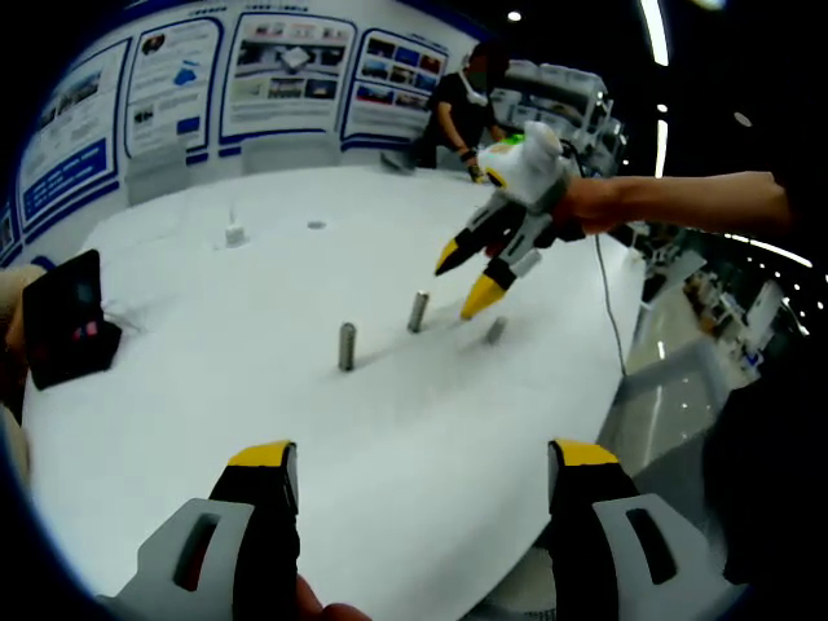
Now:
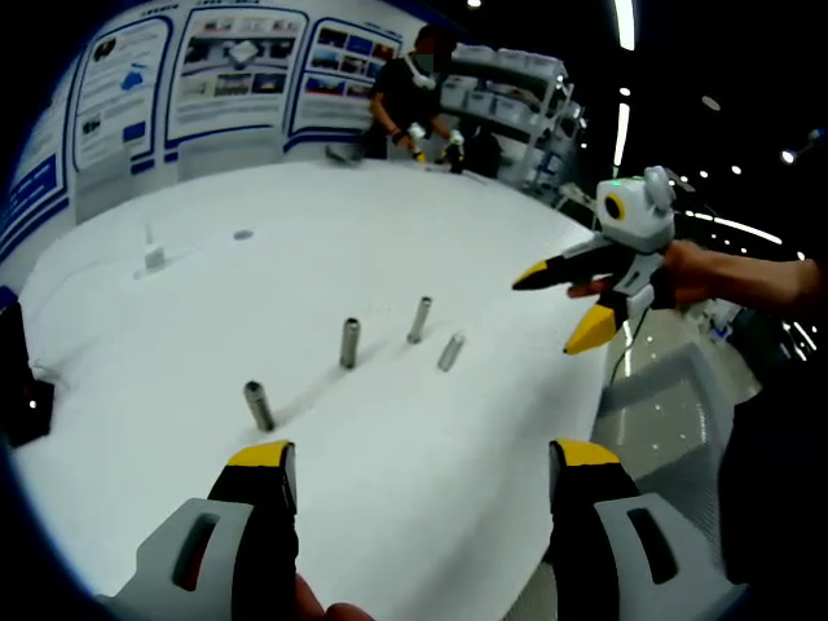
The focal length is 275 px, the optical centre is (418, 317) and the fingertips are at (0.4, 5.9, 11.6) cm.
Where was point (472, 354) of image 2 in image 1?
[512, 334]
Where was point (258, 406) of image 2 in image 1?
[347, 344]
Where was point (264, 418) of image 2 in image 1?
[348, 357]
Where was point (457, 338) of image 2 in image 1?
[500, 320]
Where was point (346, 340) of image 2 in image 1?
[415, 310]
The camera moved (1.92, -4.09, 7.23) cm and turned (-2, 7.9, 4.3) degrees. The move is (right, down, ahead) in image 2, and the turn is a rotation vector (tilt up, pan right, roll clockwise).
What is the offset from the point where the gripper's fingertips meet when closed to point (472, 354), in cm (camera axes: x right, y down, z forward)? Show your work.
Match in image 1: (512, 334)
Lens distortion: small
With the camera's turn undone = (512, 334) rotated by (2, -7.9, -4.3) degrees = (472, 318)
Disparity in y = 318 - 354 = -36 px
Pixels from centre = 318 - 317 = 1 px
Depth = (focal length * move down - pixels from centre * move ahead) / disparity = (275 * (-4.09) - 1 * 7.23) / (-36) = (-1124.75 - 7.23) / (-36) = -1131.98 / (-36) = 31.4 cm
Right of the camera ~ 6.3 cm
Down from the camera ~ 4.4 cm
Offset = (right, down, depth) - fingertips = (6.3, 4.4, 31.4) - (0.4, 5.9, 11.6) = (5.9, -1.5, 19.8) cm
Between the fingers? no
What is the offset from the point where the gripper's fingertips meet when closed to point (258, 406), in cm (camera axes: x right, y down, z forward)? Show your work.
Match in image 1: (347, 344)
Lens distortion: too large to triangulate
Depth by eye ~ 16.4 cm
Right of the camera ~ -11.4 cm
Down from the camera ~ 6.4 cm
Offset = (right, down, depth) - fingertips = (-11.4, 6.4, 16.4) - (0.4, 5.9, 11.6) = (-11.8, 0.5, 4.8) cm
Between the fingers? no
